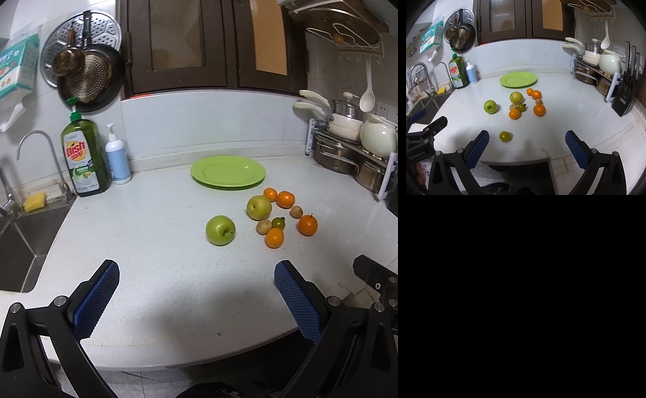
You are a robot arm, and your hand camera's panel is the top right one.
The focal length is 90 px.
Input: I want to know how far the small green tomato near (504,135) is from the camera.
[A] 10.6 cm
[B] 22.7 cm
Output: [B] 22.7 cm
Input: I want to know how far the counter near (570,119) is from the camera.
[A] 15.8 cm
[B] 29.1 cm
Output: [B] 29.1 cm
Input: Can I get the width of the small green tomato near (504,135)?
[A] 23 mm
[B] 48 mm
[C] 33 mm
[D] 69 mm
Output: [C] 33 mm
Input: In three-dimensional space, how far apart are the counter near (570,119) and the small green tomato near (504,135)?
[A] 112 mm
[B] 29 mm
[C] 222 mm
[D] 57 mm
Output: [C] 222 mm
